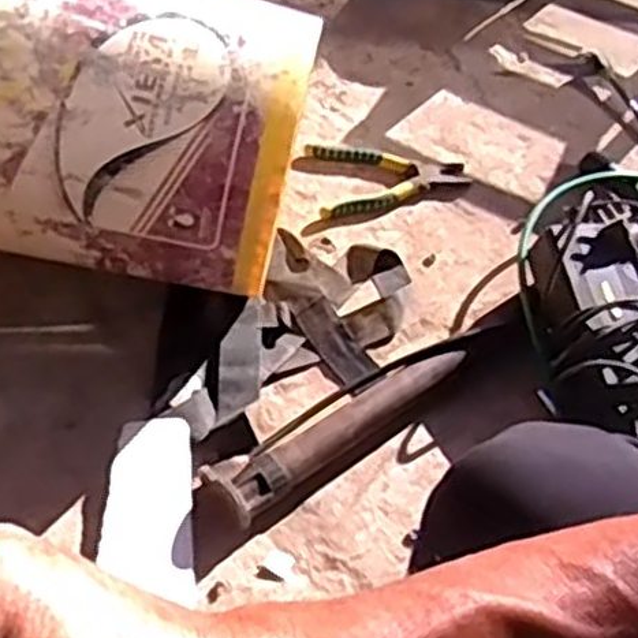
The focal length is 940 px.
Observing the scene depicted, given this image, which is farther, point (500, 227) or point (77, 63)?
point (500, 227)

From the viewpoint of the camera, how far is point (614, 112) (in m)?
1.19

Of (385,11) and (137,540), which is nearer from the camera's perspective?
(137,540)

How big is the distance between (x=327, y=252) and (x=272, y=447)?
0.861 ft

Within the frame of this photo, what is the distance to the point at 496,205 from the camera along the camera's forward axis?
1073 millimetres

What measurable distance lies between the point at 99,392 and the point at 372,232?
0.34 m

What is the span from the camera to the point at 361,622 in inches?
11.14

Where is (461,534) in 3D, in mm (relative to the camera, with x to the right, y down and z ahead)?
(61, 92, 411)

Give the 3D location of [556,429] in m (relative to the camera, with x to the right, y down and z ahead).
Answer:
(0.108, 0.050, 0.432)

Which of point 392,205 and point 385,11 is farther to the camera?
point 385,11

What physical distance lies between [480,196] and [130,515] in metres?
0.54

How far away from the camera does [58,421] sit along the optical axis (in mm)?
825

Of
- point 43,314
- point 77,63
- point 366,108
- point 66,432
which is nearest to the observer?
point 77,63

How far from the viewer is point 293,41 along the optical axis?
0.77m

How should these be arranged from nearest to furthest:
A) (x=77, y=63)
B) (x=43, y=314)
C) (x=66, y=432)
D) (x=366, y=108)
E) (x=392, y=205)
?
(x=77, y=63), (x=66, y=432), (x=43, y=314), (x=392, y=205), (x=366, y=108)

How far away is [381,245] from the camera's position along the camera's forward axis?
100.1 cm

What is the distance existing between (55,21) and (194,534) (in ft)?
1.40

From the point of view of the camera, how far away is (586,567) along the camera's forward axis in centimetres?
31.6

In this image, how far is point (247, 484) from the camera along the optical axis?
77.1 centimetres

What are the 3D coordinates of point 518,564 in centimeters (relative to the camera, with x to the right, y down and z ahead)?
(6.6, 8.1, 31.7)

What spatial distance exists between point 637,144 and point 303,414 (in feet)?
1.93

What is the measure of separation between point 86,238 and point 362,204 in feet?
1.12

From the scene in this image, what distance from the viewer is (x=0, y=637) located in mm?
238
